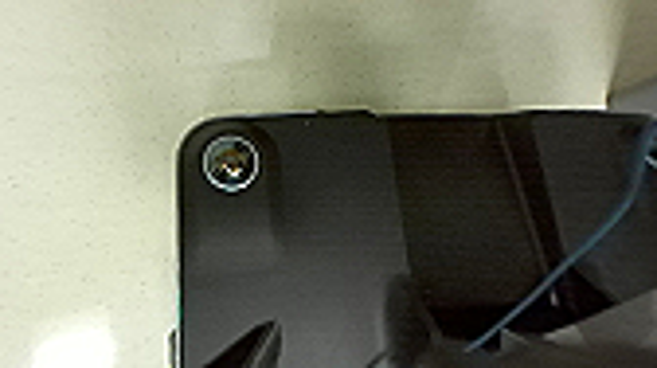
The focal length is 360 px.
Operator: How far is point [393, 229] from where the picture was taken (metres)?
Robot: 0.369 metres
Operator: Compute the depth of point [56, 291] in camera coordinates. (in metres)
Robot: 0.560 metres
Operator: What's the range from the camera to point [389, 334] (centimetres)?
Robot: 34.1 centimetres
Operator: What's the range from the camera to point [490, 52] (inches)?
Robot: 31.0 inches
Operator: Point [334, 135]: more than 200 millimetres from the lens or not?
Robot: Yes
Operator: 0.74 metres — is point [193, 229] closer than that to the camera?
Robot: Yes
